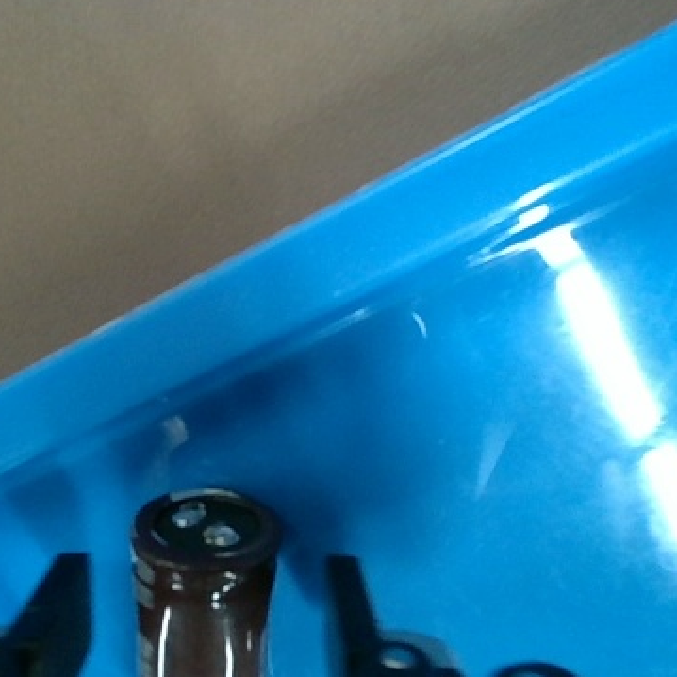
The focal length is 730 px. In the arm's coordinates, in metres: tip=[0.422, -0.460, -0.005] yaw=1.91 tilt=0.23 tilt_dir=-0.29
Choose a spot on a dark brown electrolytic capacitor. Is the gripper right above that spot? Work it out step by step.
Dark brown electrolytic capacitor: at (202, 636)
Spot straight below the gripper: (205, 618)
Gap right in the picture ≈ 0.007 m
Gap up in the picture ≈ 0.022 m (measured in the arm's xy plane; from this camera angle, the point appears below the landing spot)
Picture right, in the arm's axes = (cos(yaw), sin(yaw)) = (cos(1.91), sin(1.91)) = (-0.333, 0.943)
Picture up, in the arm's axes = (-sin(yaw), cos(yaw)) = (-0.943, -0.333)
Move = gap right * picture right + gap up * picture up = 0.007 * (-0.333, 0.943) + 0.022 * (-0.943, -0.333) = (-0.023, -0.001) m
Target = tip + move = (0.422, -0.460) + (-0.023, -0.001) = (0.399, -0.461) m
Distance to move = sqrt((-0.023)^2 + (-0.001)^2) = 0.023 m
Lined up (within 0.02 m)? 0.023 >= 0.02, so no
